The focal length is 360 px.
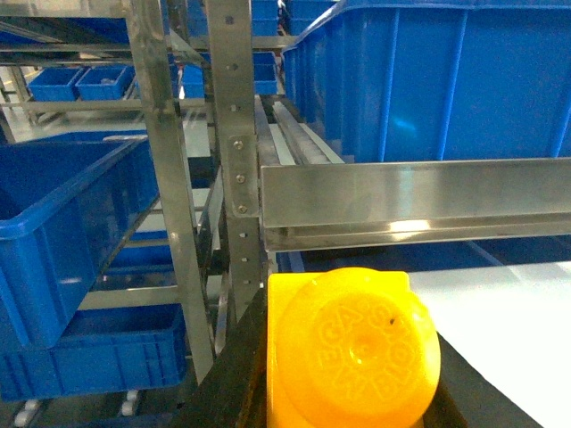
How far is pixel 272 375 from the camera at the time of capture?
70 mm

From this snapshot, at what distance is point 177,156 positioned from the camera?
0.462 metres

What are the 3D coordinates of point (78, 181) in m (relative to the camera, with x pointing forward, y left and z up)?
(0.491, 0.296, 0.057)

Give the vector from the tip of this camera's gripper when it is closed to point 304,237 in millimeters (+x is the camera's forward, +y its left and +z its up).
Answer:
(326, -4, 5)

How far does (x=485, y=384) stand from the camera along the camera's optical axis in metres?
0.064

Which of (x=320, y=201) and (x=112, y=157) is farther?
(x=112, y=157)

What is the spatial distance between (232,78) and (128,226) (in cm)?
43.7

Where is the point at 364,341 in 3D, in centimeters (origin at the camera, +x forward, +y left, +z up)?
(6.4, -1.3, -2.1)

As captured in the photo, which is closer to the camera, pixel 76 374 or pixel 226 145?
pixel 226 145

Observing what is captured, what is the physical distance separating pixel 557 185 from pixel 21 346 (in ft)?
2.121

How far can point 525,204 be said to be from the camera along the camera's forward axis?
16.33 inches

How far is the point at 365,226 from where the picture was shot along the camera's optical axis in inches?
16.42

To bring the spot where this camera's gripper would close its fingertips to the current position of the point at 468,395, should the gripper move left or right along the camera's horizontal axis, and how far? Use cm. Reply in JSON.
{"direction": "right", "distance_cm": 2.1}

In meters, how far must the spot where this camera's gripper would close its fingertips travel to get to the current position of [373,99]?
0.306

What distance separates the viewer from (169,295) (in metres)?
0.577

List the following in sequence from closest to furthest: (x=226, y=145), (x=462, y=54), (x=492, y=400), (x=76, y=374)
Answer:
(x=492, y=400) → (x=462, y=54) → (x=226, y=145) → (x=76, y=374)

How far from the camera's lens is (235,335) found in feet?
0.243

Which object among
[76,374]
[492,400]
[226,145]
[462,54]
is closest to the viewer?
[492,400]

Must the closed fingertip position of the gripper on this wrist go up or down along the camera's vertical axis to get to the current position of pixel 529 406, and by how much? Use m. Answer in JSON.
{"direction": "down", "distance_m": 0.151}

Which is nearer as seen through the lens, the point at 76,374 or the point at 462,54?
the point at 462,54

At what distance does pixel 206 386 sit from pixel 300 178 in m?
0.324

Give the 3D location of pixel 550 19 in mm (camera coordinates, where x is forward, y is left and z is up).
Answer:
(336, -243, 193)

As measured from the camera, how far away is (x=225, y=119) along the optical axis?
1.502 ft

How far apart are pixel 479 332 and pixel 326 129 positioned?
328mm

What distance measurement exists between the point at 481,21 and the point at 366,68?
11.2 cm

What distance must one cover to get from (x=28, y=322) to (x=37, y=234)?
10.5 centimetres

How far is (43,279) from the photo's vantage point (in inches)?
16.22
